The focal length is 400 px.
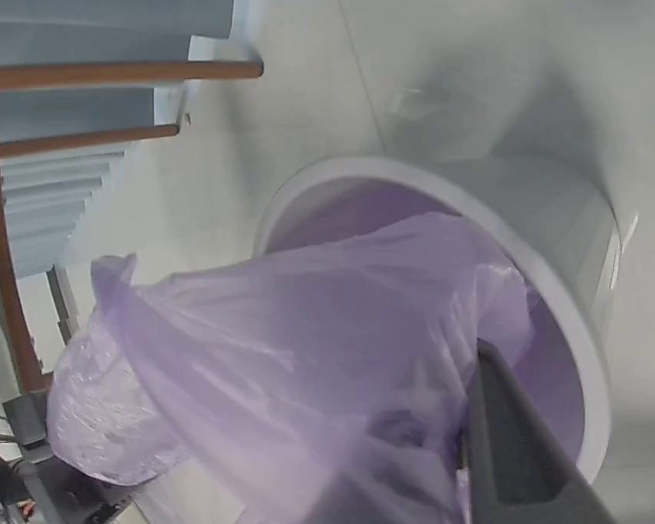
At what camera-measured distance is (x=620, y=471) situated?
376 millimetres

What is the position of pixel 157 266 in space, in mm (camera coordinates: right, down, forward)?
(-468, 26, 1128)

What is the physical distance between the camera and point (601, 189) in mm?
291

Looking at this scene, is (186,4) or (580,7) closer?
(580,7)

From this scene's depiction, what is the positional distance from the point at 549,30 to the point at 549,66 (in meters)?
0.034

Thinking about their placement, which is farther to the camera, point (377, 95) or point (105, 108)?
point (105, 108)

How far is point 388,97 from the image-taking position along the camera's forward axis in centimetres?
42.3

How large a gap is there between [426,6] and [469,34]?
63 mm

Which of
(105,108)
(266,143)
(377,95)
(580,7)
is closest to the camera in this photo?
(580,7)

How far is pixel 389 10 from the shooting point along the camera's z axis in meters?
0.382

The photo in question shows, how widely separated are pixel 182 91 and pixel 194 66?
12.68 inches

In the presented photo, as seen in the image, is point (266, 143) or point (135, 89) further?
point (135, 89)

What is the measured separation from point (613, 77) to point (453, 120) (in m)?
0.168

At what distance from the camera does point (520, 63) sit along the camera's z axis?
302mm

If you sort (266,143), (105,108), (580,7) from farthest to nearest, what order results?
(105,108) > (266,143) > (580,7)

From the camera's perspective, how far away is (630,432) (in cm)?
35.0

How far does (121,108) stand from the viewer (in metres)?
0.788

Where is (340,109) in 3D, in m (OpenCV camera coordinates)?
(0.010, -0.189, 0.483)

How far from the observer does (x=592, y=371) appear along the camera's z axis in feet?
0.408

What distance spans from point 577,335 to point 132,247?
4.359ft

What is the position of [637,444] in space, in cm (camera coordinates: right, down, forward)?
(31.5, 22.9, 34.9)

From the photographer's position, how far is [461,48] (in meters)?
0.338

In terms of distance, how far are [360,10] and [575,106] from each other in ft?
0.922
